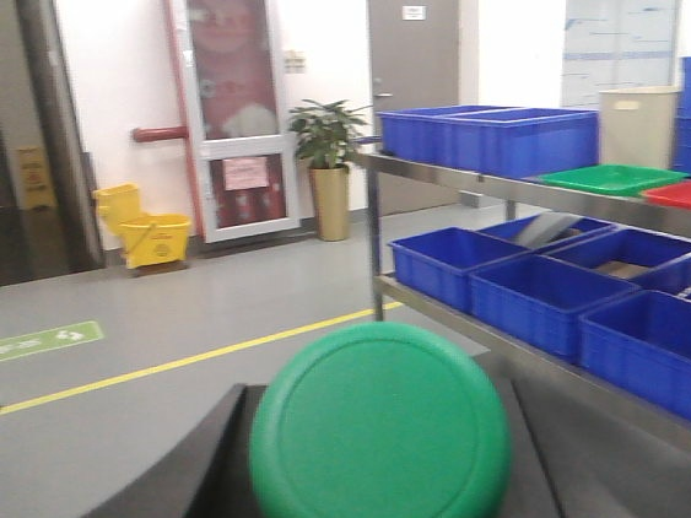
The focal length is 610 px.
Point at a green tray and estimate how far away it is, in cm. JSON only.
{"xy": [604, 174], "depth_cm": 169.0}
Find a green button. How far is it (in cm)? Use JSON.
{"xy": [381, 444], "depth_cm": 8.1}
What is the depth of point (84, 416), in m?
2.254
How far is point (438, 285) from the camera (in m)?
2.139
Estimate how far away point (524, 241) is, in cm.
249.2
